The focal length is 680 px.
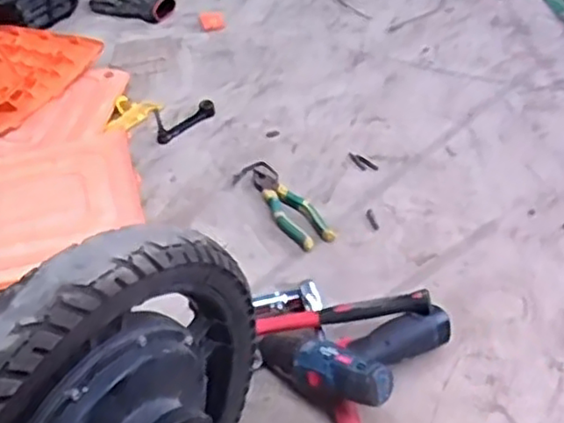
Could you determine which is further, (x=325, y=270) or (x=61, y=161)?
(x=61, y=161)

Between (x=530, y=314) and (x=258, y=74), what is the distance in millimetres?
695

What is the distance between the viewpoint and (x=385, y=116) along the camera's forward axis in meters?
1.20

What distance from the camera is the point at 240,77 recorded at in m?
1.31

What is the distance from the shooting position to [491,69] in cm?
130.3

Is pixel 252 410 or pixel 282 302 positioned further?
pixel 282 302

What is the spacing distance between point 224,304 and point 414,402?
30.2 cm

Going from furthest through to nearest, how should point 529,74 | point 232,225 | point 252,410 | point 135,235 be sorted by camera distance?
point 529,74 → point 232,225 → point 252,410 → point 135,235

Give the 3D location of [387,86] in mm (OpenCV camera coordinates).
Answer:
(200, -238, 1287)

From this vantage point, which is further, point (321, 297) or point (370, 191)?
point (370, 191)

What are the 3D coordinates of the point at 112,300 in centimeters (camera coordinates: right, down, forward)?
(-11.6, 6.1, 46.6)

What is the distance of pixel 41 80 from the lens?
1252 millimetres

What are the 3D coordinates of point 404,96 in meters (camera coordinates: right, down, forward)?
(0.228, -0.214, 1.254)

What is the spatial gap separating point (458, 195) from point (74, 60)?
2.490 feet

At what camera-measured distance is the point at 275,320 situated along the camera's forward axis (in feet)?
2.82

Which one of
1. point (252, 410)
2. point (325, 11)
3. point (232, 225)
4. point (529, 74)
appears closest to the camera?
point (252, 410)

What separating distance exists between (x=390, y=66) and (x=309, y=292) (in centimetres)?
61.6

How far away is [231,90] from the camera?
4.180 ft

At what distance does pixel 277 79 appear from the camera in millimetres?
1300

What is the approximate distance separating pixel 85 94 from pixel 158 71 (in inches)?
6.38

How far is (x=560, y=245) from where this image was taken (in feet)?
3.16

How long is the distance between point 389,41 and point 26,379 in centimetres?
113.1

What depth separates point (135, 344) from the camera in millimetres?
523
